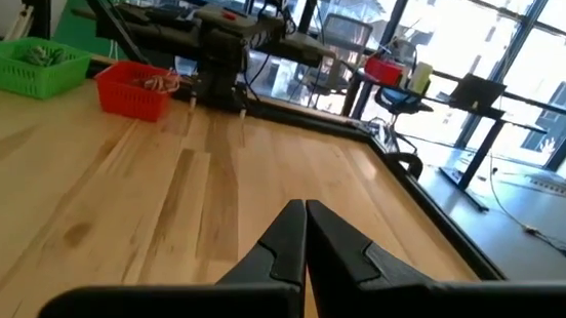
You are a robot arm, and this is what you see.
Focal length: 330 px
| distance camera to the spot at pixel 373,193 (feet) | 1.9 |
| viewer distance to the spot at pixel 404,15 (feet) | 11.6 |
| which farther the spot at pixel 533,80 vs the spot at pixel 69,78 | spot at pixel 533,80 |
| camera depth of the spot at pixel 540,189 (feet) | 12.6 |
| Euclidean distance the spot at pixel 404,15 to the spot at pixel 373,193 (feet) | 11.7 |
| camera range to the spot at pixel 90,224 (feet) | 1.0 |
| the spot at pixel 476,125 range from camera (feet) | 13.4 |
